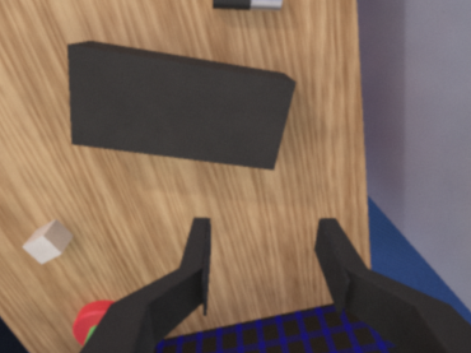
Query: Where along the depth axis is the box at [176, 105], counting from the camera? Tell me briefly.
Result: 26.9 centimeters.
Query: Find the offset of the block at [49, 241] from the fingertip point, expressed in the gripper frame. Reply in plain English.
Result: 22.8 centimeters left, 16.1 centimeters down and 17.4 centimeters forward in the hand's frame.
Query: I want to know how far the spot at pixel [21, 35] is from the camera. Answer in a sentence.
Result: It's roughly 28.8 centimeters from the lens.
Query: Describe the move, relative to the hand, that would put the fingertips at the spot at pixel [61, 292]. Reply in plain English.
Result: 25.6 centimeters left, 28.1 centimeters down and 20.2 centimeters forward to reach the spot at pixel [61, 292].
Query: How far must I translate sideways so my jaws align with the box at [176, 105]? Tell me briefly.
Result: Looks like 6.3 centimeters left.
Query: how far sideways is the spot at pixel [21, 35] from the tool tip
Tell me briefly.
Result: Looks like 21.9 centimeters left.
